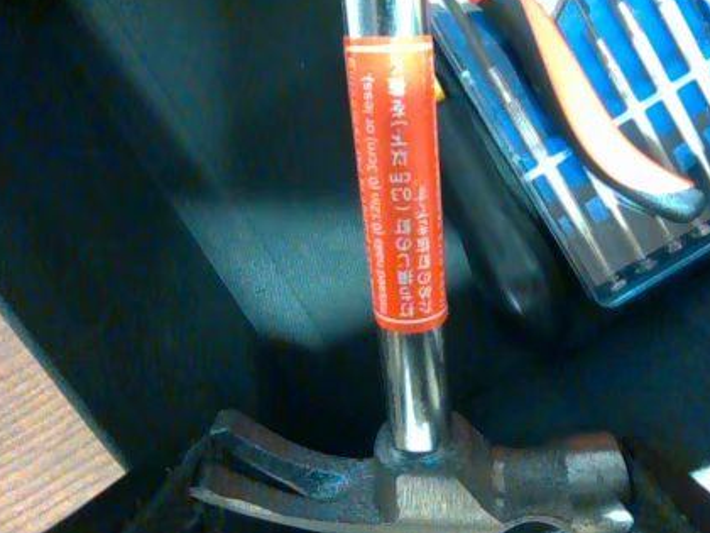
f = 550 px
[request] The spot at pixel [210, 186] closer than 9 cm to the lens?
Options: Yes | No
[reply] No
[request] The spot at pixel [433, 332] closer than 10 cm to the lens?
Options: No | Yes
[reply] Yes
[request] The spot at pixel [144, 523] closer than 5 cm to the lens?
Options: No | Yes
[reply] No
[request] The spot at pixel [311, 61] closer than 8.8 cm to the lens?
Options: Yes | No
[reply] No
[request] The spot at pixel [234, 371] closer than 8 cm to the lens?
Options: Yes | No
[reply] No
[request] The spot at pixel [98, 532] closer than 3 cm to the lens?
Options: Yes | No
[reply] No
